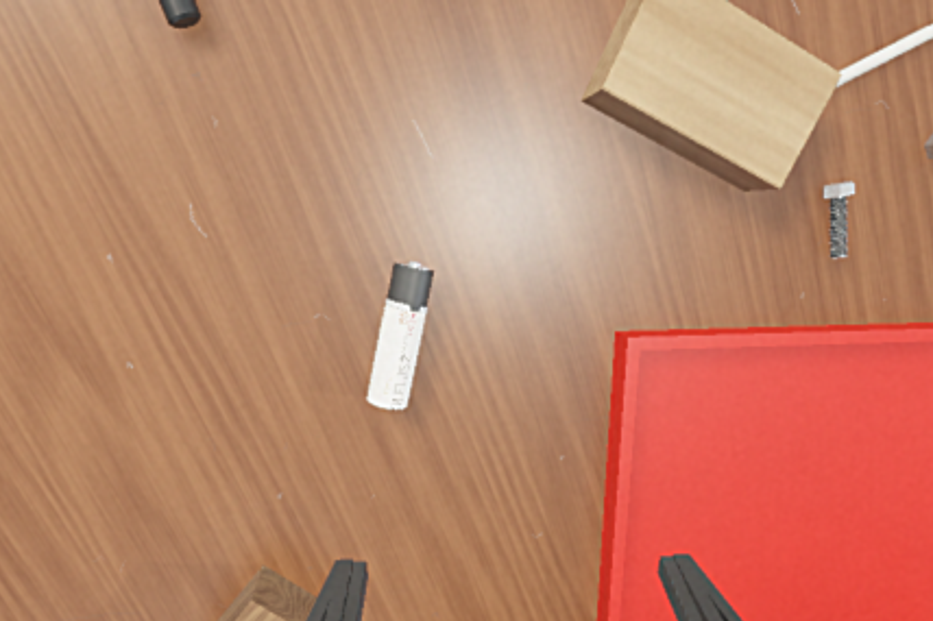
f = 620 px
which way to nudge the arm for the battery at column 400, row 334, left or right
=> Left.
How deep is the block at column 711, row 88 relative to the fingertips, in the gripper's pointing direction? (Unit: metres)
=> 0.133 metres.
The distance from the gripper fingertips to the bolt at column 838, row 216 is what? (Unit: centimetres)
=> 20.0 centimetres.
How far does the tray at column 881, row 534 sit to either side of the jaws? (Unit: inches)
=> Right by 7.0 inches.
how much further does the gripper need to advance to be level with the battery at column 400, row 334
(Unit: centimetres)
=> 11.6 centimetres.
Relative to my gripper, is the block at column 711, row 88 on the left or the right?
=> Right.
